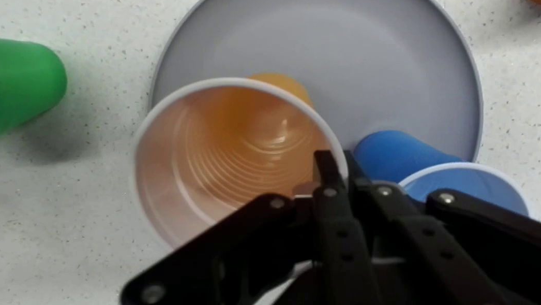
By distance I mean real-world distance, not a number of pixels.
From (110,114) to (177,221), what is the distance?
6.81 inches

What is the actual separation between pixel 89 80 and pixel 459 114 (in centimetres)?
30.6

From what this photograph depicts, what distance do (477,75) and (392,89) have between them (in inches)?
2.38

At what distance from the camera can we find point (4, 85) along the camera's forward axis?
234 mm

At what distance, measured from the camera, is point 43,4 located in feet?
0.98

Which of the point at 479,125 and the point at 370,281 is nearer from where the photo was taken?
the point at 370,281

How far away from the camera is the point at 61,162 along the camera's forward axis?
0.34 metres

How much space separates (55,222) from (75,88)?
136 mm

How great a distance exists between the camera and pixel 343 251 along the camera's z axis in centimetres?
8.9

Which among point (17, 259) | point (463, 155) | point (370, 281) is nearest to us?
point (370, 281)

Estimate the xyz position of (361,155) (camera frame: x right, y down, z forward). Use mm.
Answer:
(70, 2, 294)

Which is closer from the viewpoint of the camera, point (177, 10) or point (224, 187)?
point (224, 187)

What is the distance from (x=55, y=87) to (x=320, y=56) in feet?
0.70

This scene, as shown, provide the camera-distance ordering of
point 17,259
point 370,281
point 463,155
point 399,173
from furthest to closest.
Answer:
1. point 17,259
2. point 463,155
3. point 399,173
4. point 370,281

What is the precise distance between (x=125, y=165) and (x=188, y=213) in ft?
0.54

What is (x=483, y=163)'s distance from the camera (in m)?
0.32

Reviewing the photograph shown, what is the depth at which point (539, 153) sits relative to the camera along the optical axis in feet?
1.03

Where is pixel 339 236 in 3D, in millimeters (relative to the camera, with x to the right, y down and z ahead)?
(17, 21, 95)

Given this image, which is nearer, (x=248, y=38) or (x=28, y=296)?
(x=248, y=38)

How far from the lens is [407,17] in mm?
279

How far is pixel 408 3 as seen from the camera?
27.4 centimetres

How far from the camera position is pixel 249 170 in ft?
0.77

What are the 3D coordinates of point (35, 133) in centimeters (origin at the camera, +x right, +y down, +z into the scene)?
(-21.1, -1.7, 33.6)
